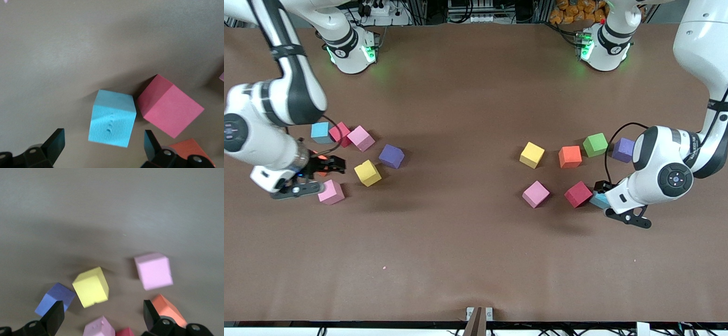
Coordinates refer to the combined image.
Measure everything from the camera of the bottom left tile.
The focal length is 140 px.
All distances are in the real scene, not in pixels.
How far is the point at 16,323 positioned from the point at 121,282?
0.32 m

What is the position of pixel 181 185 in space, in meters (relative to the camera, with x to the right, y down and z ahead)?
(0.152, -0.148, 0.298)

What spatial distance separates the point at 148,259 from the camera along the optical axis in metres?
0.29

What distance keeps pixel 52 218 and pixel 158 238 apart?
0.26 meters

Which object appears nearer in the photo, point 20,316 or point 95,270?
point 95,270

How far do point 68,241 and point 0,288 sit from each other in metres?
0.23

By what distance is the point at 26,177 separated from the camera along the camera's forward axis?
0.999 feet

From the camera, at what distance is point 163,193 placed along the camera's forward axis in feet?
0.99

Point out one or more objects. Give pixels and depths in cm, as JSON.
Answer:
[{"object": "orange block", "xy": [168, 309], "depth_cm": 29.9}, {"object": "yellow block", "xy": [91, 287], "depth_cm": 29.1}]

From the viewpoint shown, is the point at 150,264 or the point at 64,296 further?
the point at 64,296

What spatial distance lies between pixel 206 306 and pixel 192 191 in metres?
0.29

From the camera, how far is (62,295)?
32.9 centimetres

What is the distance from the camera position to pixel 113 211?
313 millimetres

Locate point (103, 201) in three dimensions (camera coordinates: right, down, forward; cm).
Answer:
(-2.2, -11.6, 31.0)

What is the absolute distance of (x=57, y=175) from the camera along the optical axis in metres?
0.30

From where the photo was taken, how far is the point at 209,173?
291 millimetres

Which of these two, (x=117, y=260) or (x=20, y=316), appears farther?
(x=20, y=316)

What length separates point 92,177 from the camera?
0.984 ft
